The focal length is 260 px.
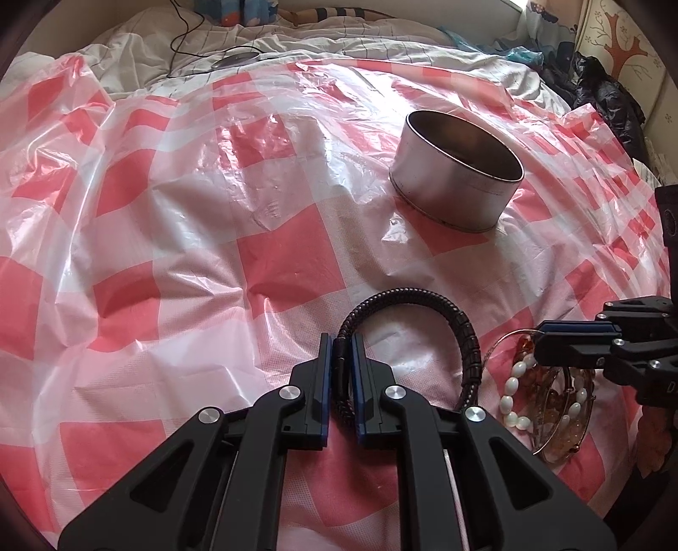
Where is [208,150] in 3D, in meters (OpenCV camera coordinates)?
(-0.098, -0.097, 0.166)

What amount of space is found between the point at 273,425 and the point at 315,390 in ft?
0.07

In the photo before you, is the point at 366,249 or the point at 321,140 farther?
the point at 321,140

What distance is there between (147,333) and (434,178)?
191mm

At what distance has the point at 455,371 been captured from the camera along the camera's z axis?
0.12 metres

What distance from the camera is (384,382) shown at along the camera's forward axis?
0.09 metres

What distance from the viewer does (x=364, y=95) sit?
0.27 metres

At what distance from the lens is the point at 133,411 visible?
0.07 meters

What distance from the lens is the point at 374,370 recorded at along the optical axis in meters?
0.09

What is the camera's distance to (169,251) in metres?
0.13

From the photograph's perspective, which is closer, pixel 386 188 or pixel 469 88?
pixel 386 188

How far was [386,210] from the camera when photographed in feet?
0.54

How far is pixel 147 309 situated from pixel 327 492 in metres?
0.13

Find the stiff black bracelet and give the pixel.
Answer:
(468, 335)

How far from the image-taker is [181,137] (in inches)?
7.07

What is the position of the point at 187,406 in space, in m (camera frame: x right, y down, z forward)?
(-0.059, 0.052, 0.082)

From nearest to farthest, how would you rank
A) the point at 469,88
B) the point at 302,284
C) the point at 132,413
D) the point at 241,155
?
the point at 132,413 → the point at 302,284 → the point at 241,155 → the point at 469,88

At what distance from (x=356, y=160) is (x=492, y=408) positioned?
18.5 centimetres
